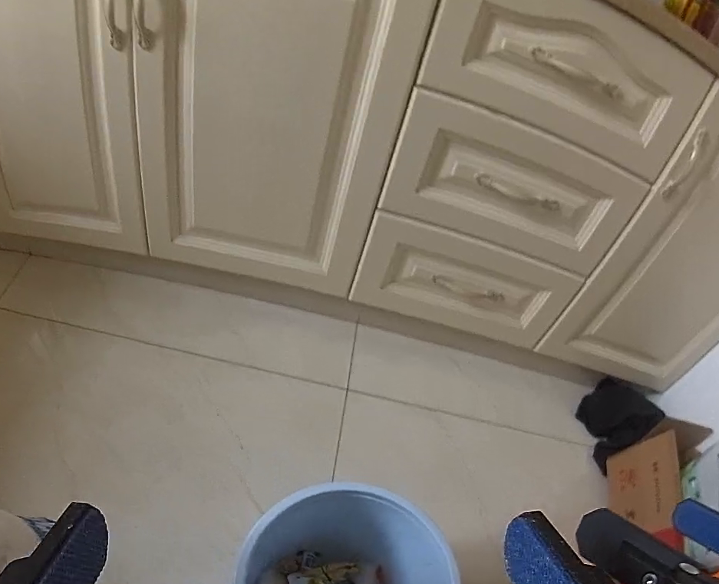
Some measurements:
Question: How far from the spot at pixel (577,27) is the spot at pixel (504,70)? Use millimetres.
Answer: 106 mm

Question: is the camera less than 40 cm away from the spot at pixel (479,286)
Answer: No

